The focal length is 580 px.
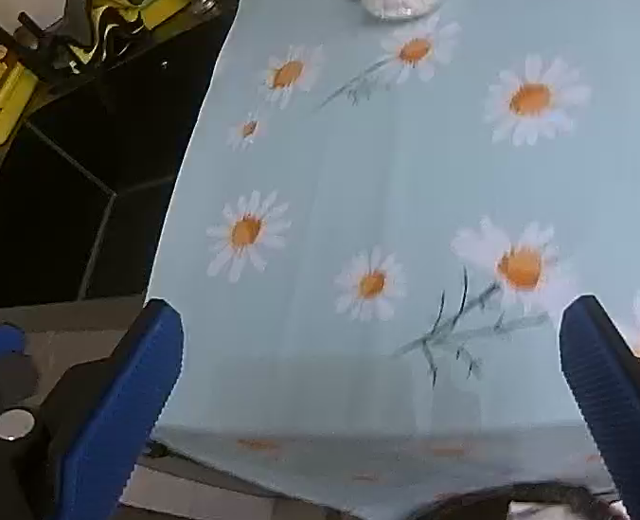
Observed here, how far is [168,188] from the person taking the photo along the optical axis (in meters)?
0.78

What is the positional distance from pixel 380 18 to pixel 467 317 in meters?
0.25

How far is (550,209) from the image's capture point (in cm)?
25.6

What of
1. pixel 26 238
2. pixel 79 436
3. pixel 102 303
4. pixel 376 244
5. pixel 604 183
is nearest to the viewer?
pixel 79 436

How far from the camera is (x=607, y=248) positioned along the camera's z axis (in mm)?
232

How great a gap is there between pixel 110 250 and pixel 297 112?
48.3cm

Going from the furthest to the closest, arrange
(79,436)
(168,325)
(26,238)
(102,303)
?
(26,238), (102,303), (168,325), (79,436)

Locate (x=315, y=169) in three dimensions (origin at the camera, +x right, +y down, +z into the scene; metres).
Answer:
(-0.003, -0.056, 0.356)

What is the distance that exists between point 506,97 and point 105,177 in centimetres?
67.1

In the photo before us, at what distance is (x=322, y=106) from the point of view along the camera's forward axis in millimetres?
381

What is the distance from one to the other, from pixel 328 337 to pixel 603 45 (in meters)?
0.22

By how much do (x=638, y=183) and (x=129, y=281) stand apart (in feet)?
2.07

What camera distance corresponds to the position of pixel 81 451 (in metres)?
0.08

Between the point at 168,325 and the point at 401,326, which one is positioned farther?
the point at 401,326

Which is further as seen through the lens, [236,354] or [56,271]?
[56,271]

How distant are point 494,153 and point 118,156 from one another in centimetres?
61.5

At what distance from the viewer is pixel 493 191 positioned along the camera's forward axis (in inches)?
10.97

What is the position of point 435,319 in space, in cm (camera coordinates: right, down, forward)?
(5.3, 2.8, 26.6)

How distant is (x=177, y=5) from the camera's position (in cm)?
58.2

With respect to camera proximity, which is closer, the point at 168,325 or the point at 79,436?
the point at 79,436

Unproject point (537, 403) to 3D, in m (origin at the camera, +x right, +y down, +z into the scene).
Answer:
(0.087, 0.062, 0.223)

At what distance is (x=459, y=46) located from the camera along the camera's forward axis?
0.34m

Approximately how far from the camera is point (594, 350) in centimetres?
9.4
